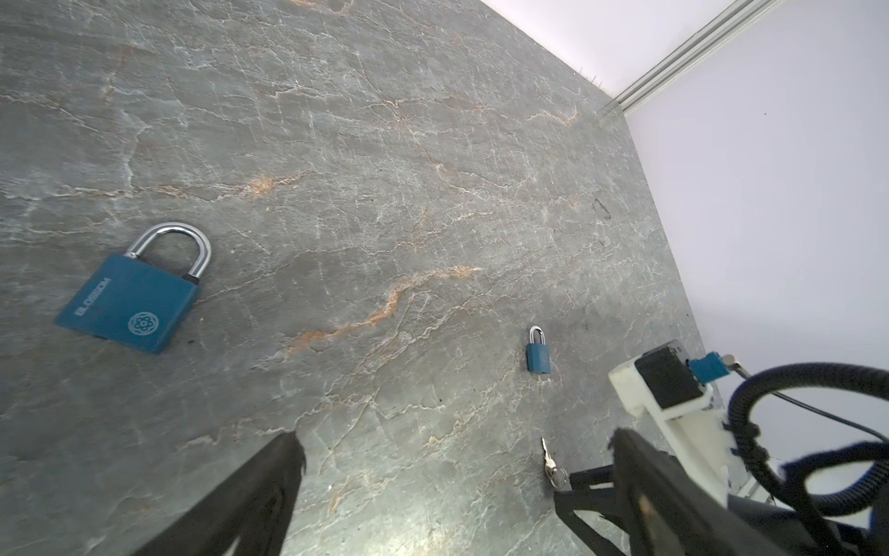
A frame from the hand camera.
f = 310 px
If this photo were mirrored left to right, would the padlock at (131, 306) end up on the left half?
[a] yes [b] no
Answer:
b
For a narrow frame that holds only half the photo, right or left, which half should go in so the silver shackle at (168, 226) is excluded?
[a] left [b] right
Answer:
b
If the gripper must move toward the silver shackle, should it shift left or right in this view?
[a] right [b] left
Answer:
b
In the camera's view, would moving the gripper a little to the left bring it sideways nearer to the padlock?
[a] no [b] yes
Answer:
b
